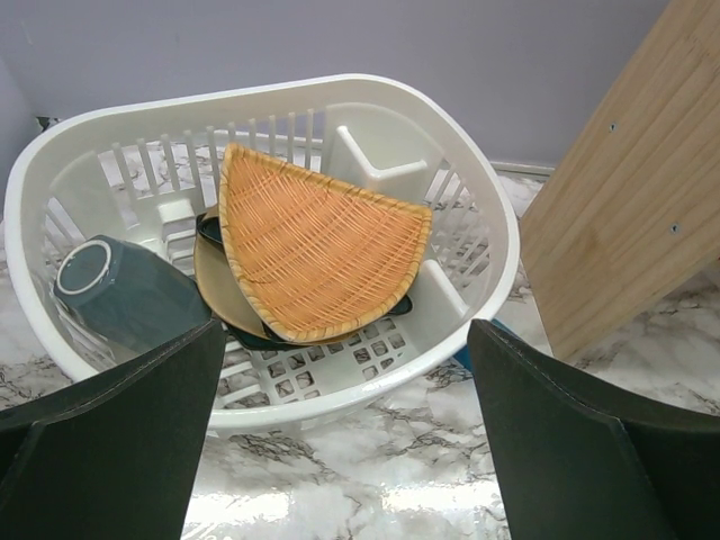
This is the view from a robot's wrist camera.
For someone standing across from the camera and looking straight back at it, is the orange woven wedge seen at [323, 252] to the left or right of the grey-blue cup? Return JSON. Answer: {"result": "left"}
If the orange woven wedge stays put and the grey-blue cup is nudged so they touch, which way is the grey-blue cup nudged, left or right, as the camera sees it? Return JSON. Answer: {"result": "right"}
